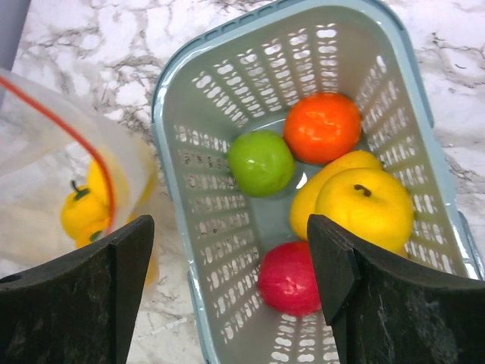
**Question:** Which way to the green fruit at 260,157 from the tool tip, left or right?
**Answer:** right

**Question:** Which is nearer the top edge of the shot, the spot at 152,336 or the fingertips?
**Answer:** the fingertips

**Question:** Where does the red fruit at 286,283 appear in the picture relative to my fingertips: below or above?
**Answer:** below

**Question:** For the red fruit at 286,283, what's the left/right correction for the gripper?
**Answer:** 50 mm right

